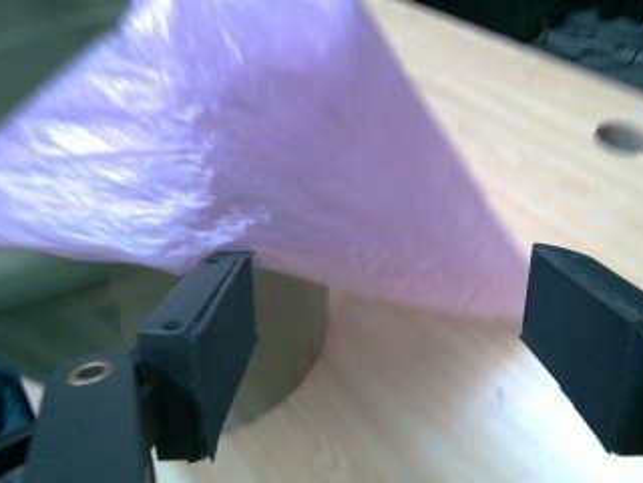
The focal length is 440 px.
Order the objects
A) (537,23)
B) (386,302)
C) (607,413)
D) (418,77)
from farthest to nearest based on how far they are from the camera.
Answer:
1. (537,23)
2. (418,77)
3. (386,302)
4. (607,413)

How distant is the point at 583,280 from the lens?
72 mm

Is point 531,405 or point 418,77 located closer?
point 531,405

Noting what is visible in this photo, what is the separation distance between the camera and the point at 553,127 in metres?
0.421

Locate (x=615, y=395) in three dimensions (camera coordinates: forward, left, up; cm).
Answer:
(6.4, -4.5, -2.4)

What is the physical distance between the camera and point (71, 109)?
116mm

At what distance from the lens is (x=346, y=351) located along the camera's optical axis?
0.288m

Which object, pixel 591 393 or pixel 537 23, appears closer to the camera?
pixel 591 393

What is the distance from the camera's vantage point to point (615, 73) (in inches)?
63.06

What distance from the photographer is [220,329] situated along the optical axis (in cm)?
7.4

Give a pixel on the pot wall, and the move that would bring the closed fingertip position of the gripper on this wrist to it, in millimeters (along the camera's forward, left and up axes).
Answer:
[280,333], offset (118, 38, -41)

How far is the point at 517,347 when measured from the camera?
0.278 metres

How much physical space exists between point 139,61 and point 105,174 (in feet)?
0.102

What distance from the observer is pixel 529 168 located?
38.5cm

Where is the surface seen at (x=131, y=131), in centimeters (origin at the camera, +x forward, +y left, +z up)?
(11.2, 4.7, 2.7)

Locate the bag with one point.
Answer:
(232, 151)

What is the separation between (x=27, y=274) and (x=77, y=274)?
0.039ft

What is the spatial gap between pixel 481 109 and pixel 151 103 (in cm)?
41.0

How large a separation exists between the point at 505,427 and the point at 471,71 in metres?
0.403
